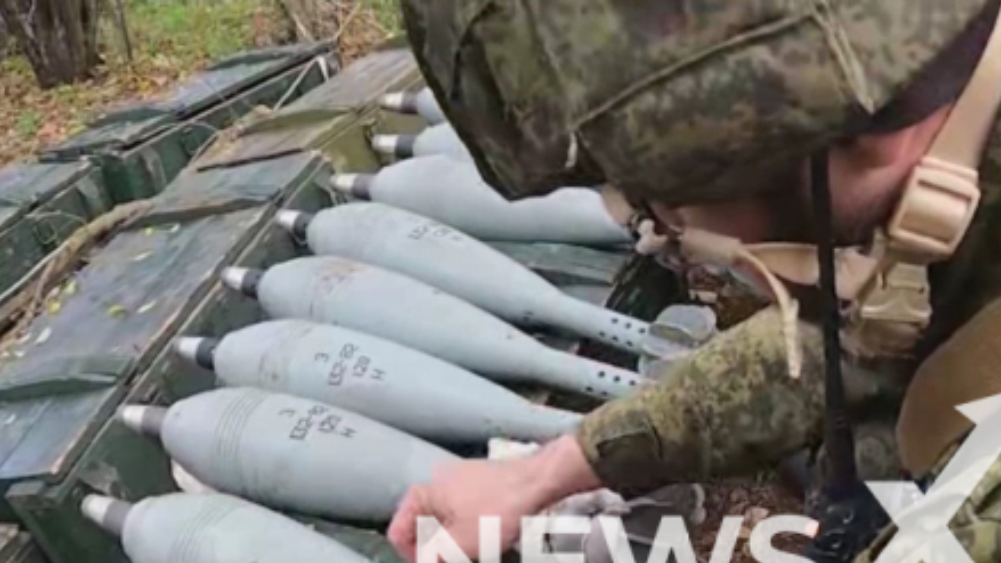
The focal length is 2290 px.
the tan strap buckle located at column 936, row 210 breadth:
0.05 metres
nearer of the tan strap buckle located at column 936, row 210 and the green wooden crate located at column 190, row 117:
the tan strap buckle
